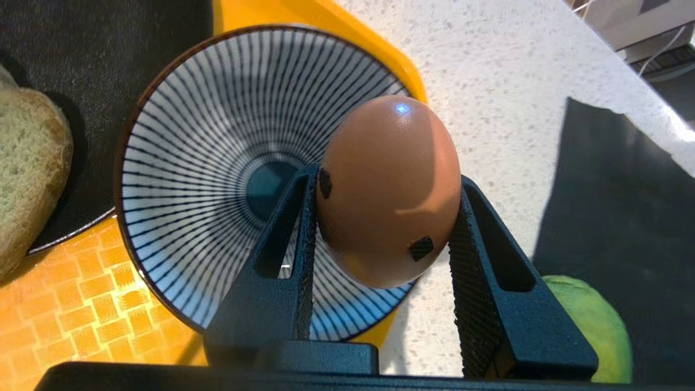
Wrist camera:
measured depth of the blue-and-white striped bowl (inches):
6
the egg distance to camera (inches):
4
